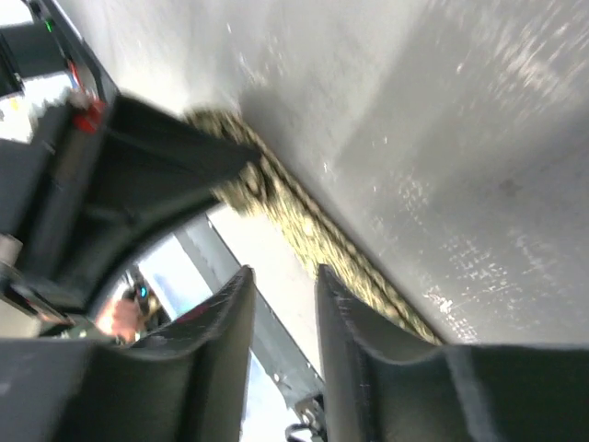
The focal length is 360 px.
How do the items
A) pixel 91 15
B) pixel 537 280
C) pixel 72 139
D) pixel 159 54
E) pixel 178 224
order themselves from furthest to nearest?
pixel 91 15 > pixel 159 54 > pixel 178 224 > pixel 72 139 > pixel 537 280

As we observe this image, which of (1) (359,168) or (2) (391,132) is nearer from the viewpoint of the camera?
(2) (391,132)

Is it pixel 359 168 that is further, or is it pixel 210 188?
pixel 210 188

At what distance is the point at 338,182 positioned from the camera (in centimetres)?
17.1

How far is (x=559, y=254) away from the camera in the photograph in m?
0.107

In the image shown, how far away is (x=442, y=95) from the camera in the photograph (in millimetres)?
113

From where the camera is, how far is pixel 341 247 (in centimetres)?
18.6

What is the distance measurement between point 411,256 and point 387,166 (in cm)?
4.1

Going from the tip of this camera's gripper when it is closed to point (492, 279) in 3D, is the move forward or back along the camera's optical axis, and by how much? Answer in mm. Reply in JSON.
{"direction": "back", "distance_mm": 21}

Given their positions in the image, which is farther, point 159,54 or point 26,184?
point 159,54

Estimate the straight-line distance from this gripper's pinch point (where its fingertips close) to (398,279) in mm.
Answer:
56

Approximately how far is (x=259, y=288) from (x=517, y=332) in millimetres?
217

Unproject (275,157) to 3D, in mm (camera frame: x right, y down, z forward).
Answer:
(-11, -38, 203)

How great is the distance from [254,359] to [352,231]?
0.301 m

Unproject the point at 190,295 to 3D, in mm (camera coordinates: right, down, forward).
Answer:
(-160, 108, 550)

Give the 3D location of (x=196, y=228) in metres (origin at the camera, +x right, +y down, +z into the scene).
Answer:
(-0.102, 0.005, 0.375)

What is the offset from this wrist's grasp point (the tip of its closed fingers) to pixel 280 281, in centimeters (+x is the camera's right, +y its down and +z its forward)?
(-0.7, 2.3, 12.6)

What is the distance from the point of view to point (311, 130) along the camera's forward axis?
16.9cm

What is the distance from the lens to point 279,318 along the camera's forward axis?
0.312 metres

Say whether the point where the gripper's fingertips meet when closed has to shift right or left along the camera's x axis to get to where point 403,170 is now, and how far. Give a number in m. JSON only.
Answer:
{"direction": "right", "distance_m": 0.046}

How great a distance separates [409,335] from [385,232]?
0.084 meters

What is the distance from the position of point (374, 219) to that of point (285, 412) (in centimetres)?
35.2

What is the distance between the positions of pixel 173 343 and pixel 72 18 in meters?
0.482

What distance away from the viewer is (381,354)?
0.064m

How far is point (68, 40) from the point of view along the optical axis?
42.0cm

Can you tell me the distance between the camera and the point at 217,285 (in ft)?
1.320

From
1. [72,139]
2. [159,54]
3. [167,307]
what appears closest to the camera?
[72,139]
